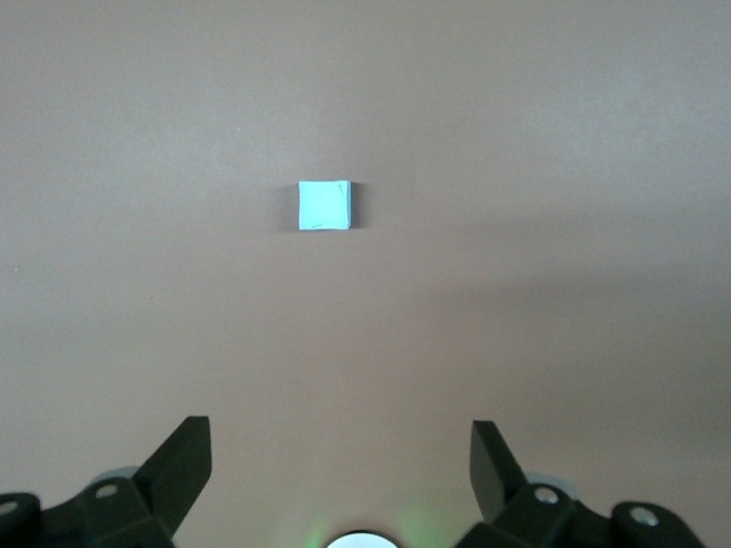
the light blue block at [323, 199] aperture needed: 0.06 m
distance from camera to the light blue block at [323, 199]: 0.54 m
